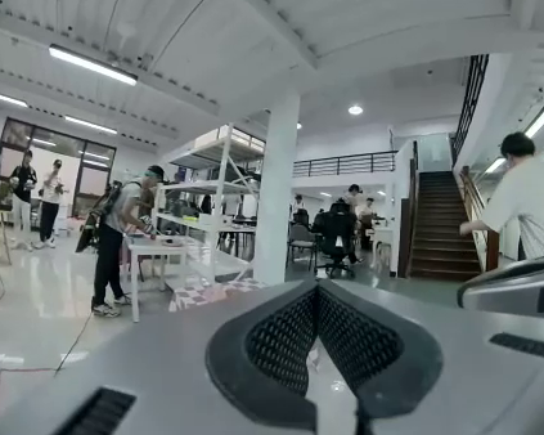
Q: Say how much deeper the spot at pixel [314, 170] sits than the spot at pixel [439, 247]. Report lengths in m. A rough figure will do.
A: 5.1 metres
Q: Estimate the distance from the camera to the spot at pixel [151, 126]. Report lengths in m. A rough figure will do.
A: 4.0 metres
Q: What distance is there between the spot at pixel [151, 126] and the spot at pixel [314, 170] in m? A rough figure will do.
A: 5.9 metres
Q: Depth-wise, the spot at pixel [435, 89] or the spot at pixel [458, 251]: which comes first?
A: The spot at pixel [458, 251]
Q: Tell me the distance from the viewpoint to the spot at pixel [269, 279]. Report lengths in m. A rough figure will do.
A: 1.9 metres
Q: What distance is the spot at pixel [212, 84] from the camera at in m? A rough figure will do.
A: 2.4 metres
